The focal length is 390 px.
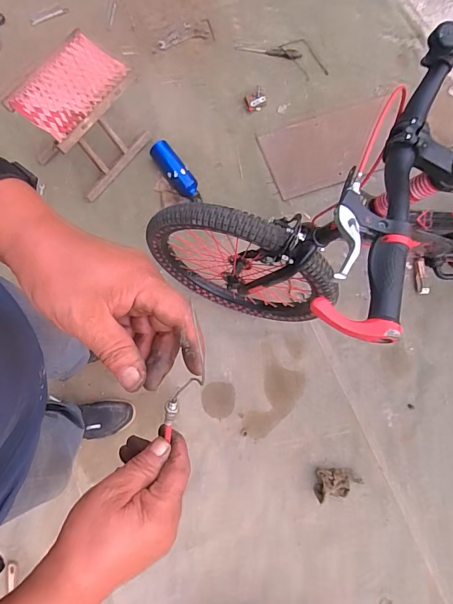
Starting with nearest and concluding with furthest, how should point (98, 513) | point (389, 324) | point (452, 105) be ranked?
1. point (98, 513)
2. point (389, 324)
3. point (452, 105)

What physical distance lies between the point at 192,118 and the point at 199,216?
742 millimetres

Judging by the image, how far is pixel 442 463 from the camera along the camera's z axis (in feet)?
3.98

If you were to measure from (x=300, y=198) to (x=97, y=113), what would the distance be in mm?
680

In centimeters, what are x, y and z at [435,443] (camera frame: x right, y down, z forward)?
(58.8, 40.9, 121.9)

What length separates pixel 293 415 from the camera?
1209 millimetres

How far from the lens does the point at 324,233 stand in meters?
0.73

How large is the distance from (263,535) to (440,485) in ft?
1.72

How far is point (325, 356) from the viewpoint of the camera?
1.23 metres

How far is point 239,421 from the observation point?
119.7 cm

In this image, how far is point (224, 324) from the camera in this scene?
4.094 ft

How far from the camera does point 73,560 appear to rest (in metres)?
0.26

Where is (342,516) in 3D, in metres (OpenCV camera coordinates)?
(0.318, 0.614, 1.169)

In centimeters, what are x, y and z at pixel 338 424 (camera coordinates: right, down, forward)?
(31.8, 36.4, 121.1)

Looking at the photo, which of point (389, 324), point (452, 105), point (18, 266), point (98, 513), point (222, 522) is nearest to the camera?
point (18, 266)

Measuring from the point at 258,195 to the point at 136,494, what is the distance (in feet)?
3.82

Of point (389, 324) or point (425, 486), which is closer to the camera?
point (389, 324)

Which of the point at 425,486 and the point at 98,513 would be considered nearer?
the point at 98,513

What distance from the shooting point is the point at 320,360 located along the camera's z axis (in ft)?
4.03

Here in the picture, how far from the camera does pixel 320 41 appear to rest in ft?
4.54

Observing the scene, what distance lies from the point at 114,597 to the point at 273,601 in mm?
438

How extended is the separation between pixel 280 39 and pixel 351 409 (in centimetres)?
125.4

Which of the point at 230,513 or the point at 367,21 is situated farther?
the point at 367,21
